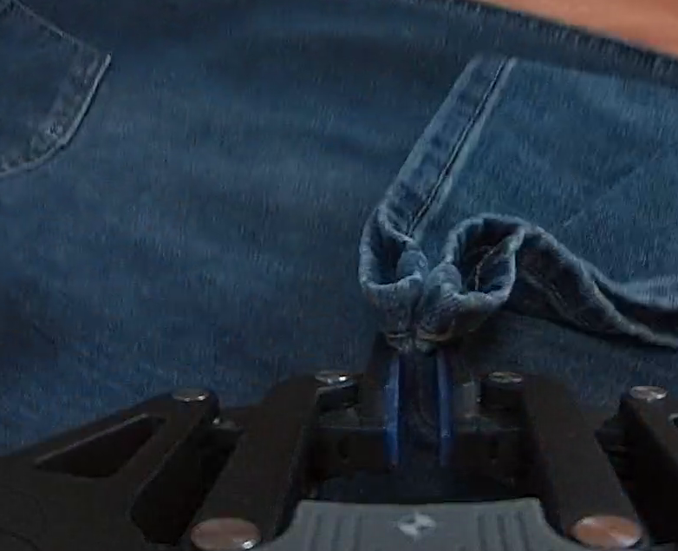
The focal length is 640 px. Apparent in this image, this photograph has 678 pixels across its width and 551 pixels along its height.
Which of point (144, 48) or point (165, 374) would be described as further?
point (144, 48)

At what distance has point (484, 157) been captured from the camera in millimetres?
194

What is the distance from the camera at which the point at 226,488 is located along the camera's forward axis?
0.07 m

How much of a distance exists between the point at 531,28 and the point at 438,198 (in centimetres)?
10.4

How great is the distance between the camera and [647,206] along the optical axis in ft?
0.55

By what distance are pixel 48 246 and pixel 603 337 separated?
0.607ft

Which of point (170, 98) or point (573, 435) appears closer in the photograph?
point (573, 435)

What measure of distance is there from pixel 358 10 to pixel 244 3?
0.06 m

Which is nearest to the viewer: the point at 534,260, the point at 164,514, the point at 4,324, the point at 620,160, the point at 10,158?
the point at 164,514

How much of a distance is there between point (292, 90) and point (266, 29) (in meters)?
0.04

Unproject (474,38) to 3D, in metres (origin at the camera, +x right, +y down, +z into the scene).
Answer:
(0.053, -0.094, 0.241)

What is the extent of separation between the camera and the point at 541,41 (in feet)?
0.77

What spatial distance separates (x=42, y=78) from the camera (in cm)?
27.9

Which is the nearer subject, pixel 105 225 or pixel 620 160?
pixel 620 160

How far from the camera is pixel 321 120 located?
0.778 ft

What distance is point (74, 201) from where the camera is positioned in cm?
23.1

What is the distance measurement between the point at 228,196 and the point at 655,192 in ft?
0.46

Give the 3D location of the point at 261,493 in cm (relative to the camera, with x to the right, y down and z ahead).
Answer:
(-0.9, 2.4, 6.9)

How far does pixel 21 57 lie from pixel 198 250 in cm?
17.5

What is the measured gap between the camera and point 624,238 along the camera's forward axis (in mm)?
164

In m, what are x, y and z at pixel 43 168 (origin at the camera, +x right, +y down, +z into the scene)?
(-0.122, -0.040, 0.244)

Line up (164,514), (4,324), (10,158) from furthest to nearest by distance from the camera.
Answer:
(10,158), (4,324), (164,514)

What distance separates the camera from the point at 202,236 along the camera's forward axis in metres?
0.21
